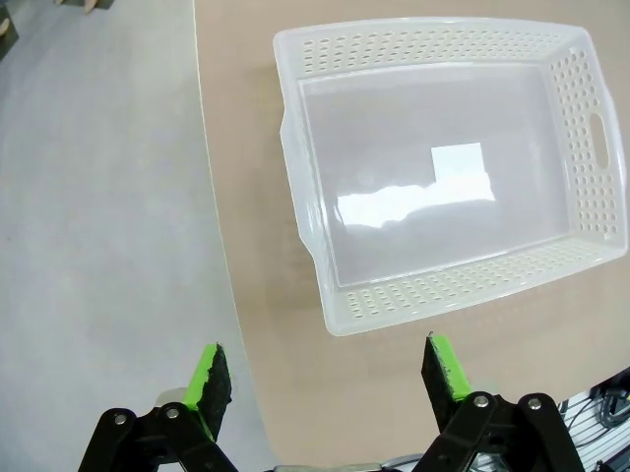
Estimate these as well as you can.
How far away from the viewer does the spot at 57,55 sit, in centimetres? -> 102.7 centimetres
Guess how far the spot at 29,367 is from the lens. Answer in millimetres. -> 1158 millimetres
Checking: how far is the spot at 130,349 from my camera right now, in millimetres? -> 1159 millimetres
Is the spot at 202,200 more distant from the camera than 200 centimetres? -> No
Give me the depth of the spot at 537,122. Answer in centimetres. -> 29.3 centimetres
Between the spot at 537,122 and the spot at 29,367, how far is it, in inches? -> 73.7 inches
